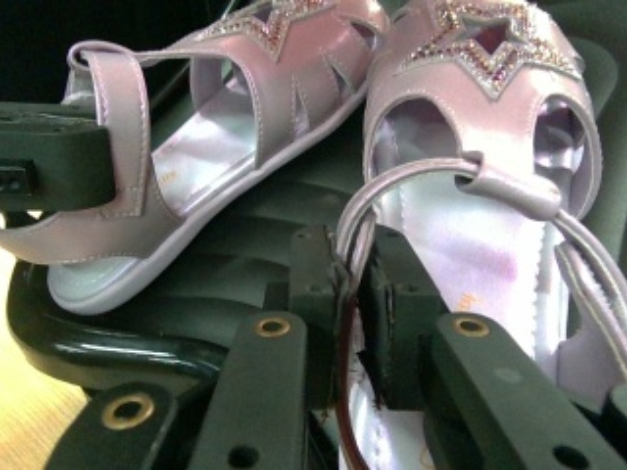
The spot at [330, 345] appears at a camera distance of 7.6 cm.
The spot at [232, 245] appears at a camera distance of 17.2 cm.
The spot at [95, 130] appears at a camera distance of 11.3 cm.
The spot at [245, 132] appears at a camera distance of 18.1 cm.
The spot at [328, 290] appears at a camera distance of 7.7 cm.
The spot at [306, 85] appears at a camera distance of 16.0 cm.
